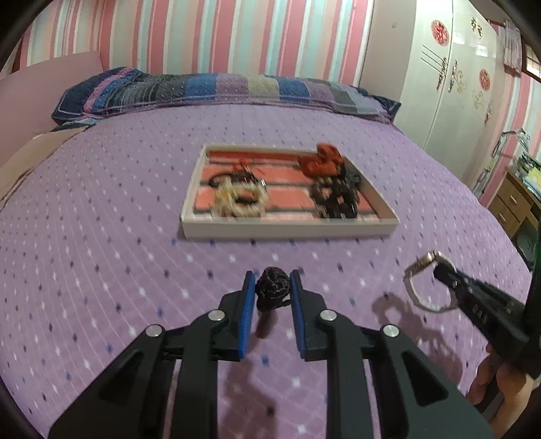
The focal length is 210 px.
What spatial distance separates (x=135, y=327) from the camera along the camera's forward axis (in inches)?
6.34

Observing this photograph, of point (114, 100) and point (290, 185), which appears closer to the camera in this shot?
point (290, 185)

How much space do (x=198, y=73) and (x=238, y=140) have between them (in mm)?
1190

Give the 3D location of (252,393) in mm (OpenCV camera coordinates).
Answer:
(-16, 152, 137)

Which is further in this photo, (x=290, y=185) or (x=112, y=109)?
(x=112, y=109)

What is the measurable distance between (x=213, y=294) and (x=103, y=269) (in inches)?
6.13

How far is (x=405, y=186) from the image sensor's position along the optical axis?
18.61 inches

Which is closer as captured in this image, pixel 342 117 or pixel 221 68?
pixel 342 117

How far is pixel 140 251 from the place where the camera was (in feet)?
0.769

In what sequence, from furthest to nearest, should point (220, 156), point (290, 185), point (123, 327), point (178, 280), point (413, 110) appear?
point (413, 110) > point (220, 156) > point (290, 185) > point (178, 280) > point (123, 327)

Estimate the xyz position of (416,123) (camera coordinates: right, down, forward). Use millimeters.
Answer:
(1060, -719, 1123)

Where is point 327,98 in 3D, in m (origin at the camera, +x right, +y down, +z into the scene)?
(0.323, -0.705, 1.010)

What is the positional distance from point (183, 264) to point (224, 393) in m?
0.155

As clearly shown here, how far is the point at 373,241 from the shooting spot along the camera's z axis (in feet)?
1.002

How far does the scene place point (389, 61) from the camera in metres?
0.996

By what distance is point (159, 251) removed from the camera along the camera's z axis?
241mm

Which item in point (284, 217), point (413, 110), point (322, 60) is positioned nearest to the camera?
point (284, 217)

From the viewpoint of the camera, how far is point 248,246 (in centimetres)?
26.9

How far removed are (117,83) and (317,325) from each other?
1.580 m

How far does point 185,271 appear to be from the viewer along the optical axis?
22.6 centimetres

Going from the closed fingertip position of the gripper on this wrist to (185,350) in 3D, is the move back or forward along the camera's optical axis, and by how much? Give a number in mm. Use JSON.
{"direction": "back", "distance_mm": 76}

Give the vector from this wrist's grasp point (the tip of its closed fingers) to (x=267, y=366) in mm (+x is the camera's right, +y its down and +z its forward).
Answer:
(-3, 99, 28)

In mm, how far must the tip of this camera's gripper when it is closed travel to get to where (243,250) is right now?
135

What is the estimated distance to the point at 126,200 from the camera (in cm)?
30.7

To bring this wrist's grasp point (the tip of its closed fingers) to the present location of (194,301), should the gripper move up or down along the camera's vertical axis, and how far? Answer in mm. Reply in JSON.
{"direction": "down", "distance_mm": 50}

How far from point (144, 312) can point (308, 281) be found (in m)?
0.191

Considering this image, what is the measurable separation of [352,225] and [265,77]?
114.5 centimetres
